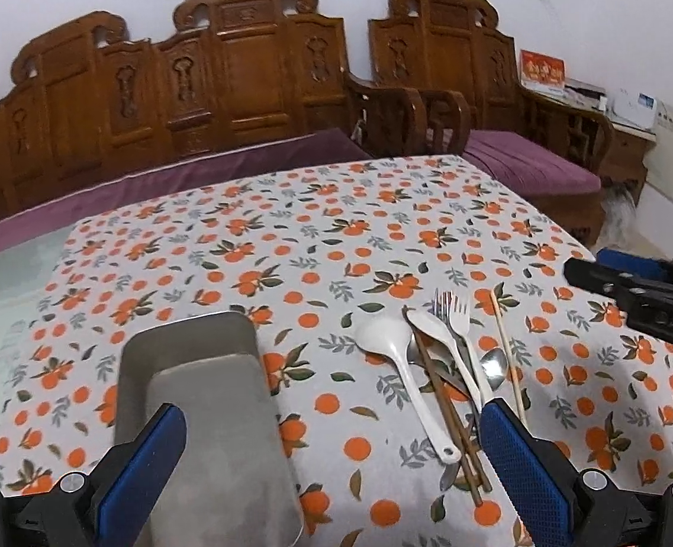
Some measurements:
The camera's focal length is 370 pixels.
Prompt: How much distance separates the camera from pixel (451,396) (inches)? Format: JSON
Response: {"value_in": 11.5}

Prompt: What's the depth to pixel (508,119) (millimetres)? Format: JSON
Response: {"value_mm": 1415}

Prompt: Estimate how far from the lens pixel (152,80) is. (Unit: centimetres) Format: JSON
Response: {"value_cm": 105.2}

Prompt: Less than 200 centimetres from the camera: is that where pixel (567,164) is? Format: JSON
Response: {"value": true}

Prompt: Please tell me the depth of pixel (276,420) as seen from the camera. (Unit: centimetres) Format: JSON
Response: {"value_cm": 27.6}

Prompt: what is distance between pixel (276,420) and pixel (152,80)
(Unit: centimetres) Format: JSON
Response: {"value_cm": 128.1}

